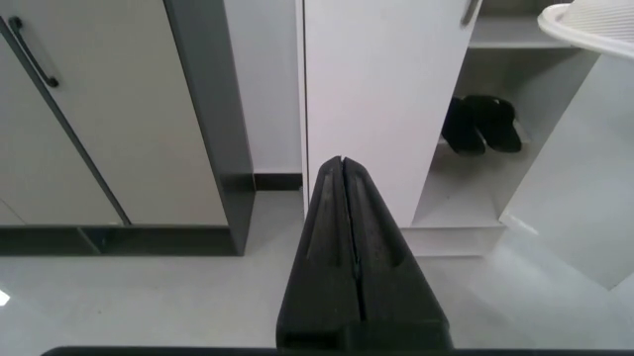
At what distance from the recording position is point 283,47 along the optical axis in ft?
2.667

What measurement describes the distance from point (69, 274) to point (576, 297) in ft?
4.535

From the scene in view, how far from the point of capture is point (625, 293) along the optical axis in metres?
0.865

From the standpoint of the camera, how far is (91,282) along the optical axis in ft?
2.862

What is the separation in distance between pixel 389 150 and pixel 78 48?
1.910ft

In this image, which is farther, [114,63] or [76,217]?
[76,217]

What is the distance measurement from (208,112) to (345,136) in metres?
0.282

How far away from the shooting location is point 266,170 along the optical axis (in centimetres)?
107.2

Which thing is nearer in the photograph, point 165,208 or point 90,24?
point 90,24

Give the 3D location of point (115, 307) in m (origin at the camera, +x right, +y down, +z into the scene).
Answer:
(-0.520, 0.325, 0.830)

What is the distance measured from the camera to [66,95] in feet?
1.916

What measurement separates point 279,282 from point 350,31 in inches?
25.41

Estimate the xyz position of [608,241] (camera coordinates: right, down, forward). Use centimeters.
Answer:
(60.9, 12.4, 66.2)

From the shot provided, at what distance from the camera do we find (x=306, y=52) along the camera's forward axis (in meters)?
0.535

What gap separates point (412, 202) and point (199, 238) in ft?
1.868

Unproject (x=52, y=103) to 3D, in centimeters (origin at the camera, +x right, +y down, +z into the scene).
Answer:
(-48.8, -14.7, 59.4)

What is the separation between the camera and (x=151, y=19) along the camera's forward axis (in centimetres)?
49.9

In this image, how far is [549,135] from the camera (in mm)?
659

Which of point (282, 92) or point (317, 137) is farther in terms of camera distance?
point (282, 92)

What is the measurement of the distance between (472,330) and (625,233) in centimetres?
38.6

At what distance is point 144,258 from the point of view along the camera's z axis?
923 millimetres
